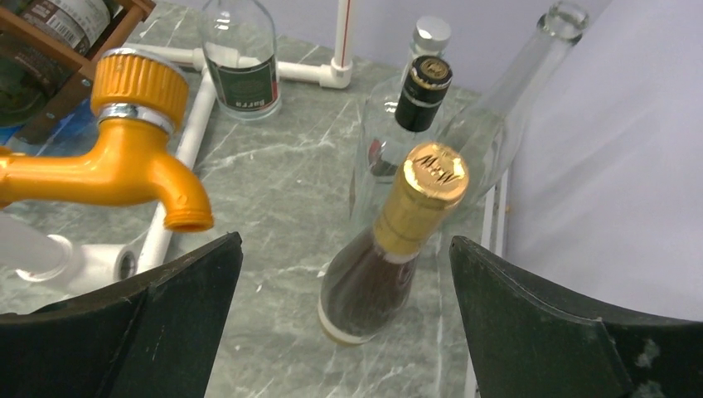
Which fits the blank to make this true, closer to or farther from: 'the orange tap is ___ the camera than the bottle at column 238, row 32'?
closer to
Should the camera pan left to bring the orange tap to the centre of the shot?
yes
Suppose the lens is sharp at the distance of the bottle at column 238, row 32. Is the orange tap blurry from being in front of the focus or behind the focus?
in front of the focus
